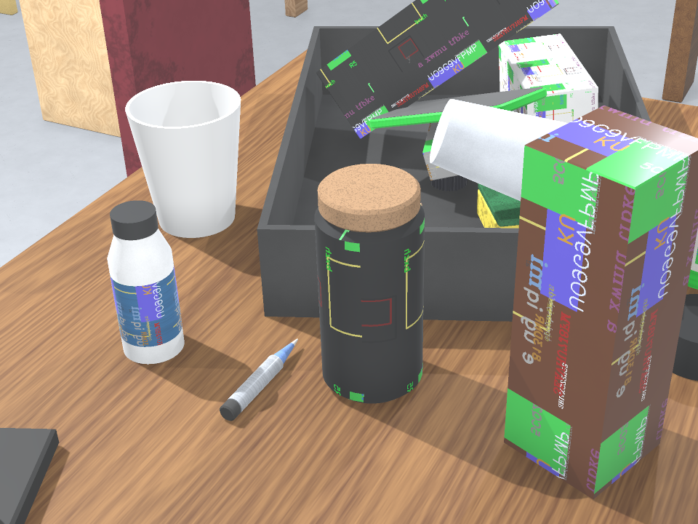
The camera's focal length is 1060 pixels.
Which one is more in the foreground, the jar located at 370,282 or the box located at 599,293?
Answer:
Should be the box.
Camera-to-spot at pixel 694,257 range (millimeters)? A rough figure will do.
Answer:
Its depth is about 784 millimeters.
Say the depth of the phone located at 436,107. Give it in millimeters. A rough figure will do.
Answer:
It's 893 millimeters away.
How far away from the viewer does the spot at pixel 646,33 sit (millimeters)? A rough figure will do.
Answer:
The spot at pixel 646,33 sits about 3451 millimeters away.
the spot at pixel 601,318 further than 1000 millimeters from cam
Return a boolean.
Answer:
False
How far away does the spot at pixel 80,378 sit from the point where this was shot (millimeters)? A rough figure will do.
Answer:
Its depth is about 725 millimeters.
